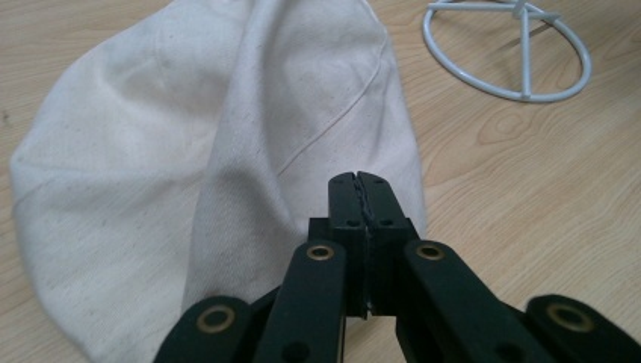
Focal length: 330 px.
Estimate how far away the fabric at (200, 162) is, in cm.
16.9
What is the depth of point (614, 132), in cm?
22.5
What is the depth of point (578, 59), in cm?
26.4
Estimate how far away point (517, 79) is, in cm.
24.5
